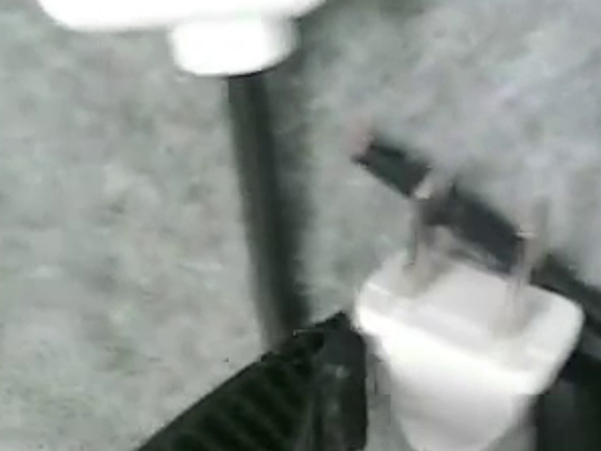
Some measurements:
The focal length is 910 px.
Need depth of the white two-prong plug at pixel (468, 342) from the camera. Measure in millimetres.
Close to 105mm.
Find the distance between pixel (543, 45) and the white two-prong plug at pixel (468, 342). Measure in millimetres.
approx 35mm
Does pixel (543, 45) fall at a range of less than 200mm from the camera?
Yes
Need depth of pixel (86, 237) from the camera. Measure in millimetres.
125mm, roughly.
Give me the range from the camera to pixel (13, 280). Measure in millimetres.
Roughly 132mm from the viewpoint.
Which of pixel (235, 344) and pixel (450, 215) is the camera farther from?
Pixel (235, 344) is more distant.
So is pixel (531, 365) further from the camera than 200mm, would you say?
No
